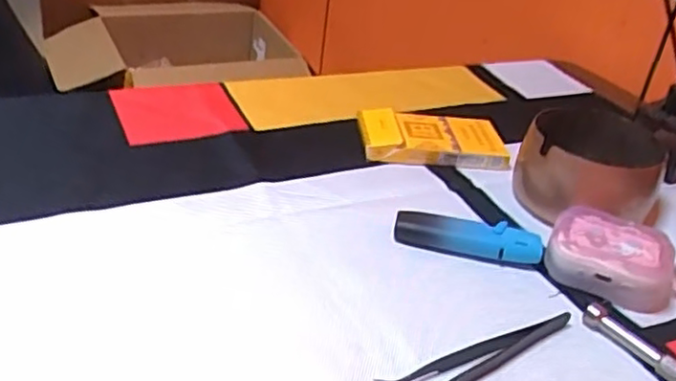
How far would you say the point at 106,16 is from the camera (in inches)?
46.98

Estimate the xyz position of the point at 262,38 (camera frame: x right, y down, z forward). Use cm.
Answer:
(-13.5, -27.1, 122.7)

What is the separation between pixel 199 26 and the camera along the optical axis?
1194 millimetres

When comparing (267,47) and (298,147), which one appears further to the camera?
(267,47)

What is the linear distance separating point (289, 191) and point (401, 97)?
0.213 meters

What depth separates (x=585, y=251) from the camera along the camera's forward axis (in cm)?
36.9

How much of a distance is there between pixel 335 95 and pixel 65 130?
0.756 feet

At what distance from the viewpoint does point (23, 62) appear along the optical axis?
1036mm

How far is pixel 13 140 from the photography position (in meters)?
0.443

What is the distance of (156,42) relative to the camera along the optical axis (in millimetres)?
1245

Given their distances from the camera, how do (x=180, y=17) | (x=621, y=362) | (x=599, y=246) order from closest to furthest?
(x=621, y=362), (x=599, y=246), (x=180, y=17)

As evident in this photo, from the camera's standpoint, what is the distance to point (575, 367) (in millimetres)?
328

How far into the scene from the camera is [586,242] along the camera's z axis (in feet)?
1.224

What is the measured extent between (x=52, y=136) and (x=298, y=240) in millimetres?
190

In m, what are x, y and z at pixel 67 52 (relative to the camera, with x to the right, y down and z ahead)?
(-0.460, -0.235, 1.164)

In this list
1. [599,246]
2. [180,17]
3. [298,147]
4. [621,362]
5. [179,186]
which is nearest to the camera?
[621,362]

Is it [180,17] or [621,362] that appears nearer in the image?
[621,362]

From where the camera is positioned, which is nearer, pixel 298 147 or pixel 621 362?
pixel 621 362

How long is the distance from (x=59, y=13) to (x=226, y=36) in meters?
0.295

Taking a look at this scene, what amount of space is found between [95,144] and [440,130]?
0.237 m

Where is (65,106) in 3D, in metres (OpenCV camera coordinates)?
(-0.196, -0.060, 0.493)

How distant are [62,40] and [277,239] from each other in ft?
3.008

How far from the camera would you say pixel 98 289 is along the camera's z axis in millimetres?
390
